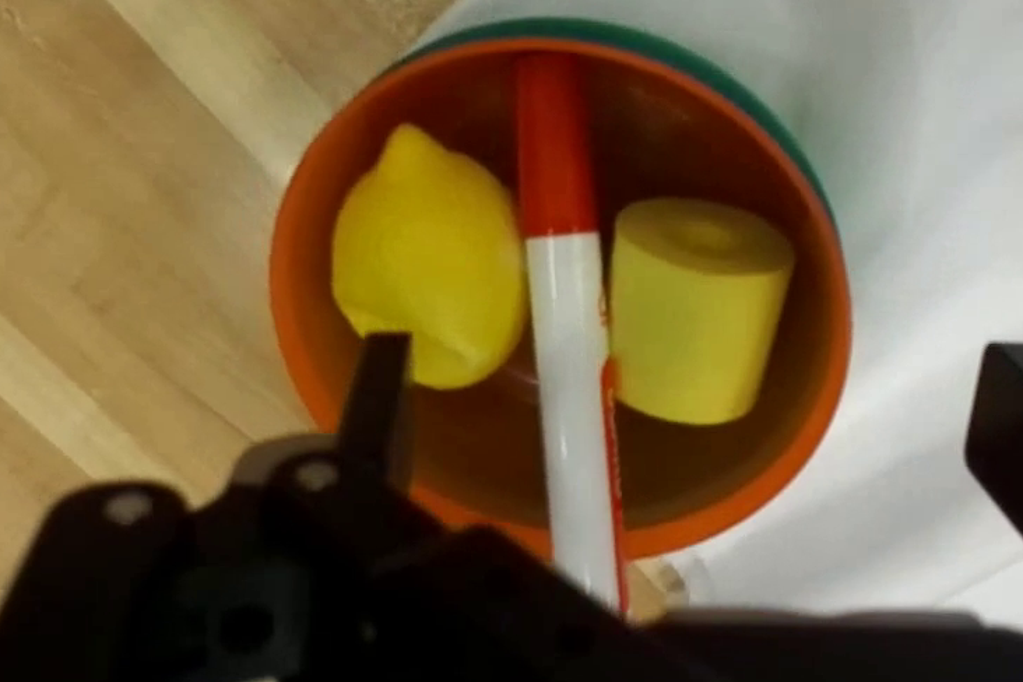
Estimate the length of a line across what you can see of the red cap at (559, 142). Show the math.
Real size: about 1.5 cm
Endpoints: (517, 147), (587, 140)
Apparent size = sqrt((587 - 517)^2 + (147 - 140)^2) = 70 px
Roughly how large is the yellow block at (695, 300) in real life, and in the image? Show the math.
Real size: about 4.8 cm
Endpoints: (678, 422), (710, 202)
Apparent size = sqrt((710 - 678)^2 + (422 - 202)^2) = 222 px
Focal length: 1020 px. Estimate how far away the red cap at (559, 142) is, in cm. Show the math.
Depth = focal length * real size / apparent size = 1020 * 1.5 / 70 = 21.9 cm
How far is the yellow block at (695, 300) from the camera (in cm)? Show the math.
Depth = focal length * real size / apparent size = 1020 * 4.8 / 222 = 22.1 cm
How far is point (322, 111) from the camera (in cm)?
26.3
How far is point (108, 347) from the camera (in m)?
0.31
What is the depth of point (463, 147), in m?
0.23
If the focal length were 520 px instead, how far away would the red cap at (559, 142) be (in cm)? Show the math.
Depth = focal length * real size / apparent size = 520 * 1.5 / 70 = 11.1 cm
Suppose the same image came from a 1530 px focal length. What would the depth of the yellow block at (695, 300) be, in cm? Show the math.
Depth = focal length * real size / apparent size = 1530 * 4.8 / 222 = 33.1 cm
